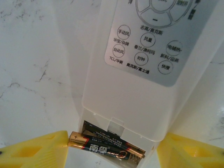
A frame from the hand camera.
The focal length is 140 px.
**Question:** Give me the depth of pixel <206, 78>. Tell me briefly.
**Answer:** The depth is 7.1 cm.

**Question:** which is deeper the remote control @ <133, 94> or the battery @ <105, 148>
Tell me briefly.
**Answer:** That would be the battery.

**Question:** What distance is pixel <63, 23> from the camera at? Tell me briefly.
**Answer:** Depth: 9.0 cm.

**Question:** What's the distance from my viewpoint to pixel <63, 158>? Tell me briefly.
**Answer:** 8.6 cm or so.

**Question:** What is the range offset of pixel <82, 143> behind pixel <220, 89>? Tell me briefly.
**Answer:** by 2.2 cm

